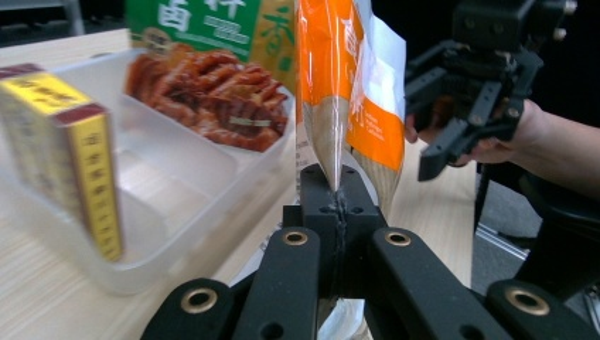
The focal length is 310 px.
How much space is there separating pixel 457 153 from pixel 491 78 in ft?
0.23

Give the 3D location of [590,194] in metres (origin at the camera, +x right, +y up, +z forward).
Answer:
(0.325, -0.027, 0.342)

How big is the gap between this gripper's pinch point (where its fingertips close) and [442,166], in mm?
106

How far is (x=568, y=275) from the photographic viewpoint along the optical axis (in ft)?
1.23

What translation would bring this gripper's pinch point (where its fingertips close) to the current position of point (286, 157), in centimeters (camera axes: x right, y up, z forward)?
(-2.6, 2.2, 25.0)

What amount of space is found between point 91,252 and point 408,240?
0.530ft

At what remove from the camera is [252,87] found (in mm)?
298

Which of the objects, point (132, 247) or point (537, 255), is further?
point (537, 255)

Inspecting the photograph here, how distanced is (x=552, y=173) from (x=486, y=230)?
1.10 meters

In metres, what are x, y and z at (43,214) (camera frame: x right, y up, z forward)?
(-0.132, -0.023, 0.156)

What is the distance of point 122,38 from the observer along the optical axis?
1.570ft

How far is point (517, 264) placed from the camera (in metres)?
1.18

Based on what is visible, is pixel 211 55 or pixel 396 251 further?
pixel 211 55

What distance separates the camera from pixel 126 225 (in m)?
0.20

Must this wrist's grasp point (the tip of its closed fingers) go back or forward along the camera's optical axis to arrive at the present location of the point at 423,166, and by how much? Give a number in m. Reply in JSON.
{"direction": "forward", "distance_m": 0.069}

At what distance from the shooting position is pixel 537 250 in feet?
1.31

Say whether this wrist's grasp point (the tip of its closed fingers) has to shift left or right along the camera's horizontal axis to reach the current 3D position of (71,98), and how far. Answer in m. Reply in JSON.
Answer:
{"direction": "left", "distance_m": 0.124}

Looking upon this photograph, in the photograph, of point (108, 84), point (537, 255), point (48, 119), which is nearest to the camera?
point (48, 119)

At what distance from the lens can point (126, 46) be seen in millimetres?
467

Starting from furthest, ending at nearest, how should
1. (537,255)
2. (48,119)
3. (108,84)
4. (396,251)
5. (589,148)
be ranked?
(537,255) → (589,148) → (108,84) → (48,119) → (396,251)

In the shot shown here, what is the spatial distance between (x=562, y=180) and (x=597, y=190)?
0.04 meters

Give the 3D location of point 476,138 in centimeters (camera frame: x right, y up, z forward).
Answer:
(11.4, 2.1, 19.9)

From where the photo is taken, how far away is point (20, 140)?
16.3 centimetres

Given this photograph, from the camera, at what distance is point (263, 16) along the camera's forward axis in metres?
0.26

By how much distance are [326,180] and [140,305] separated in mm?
180

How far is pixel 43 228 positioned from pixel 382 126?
0.20 meters

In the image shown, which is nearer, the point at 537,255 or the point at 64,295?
the point at 64,295
